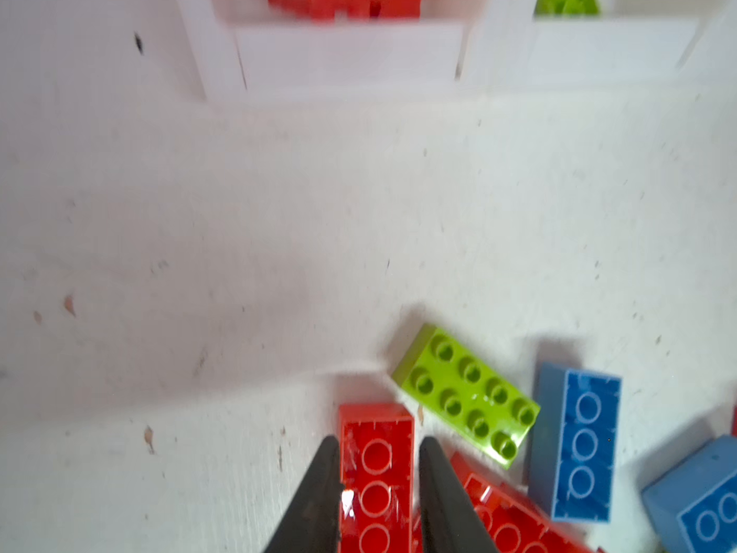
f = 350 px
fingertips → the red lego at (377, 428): 5.9cm
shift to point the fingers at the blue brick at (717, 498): Right by 17.5cm, down by 9.6cm
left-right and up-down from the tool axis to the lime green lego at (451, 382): Right by 3.4cm, down by 3.2cm
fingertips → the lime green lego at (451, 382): 7.5cm
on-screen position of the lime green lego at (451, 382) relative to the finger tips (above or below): Above
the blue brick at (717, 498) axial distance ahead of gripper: 4.7cm
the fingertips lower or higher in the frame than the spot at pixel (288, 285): Lower
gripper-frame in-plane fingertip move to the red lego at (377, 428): Right by 0.1cm, down by 4.0cm
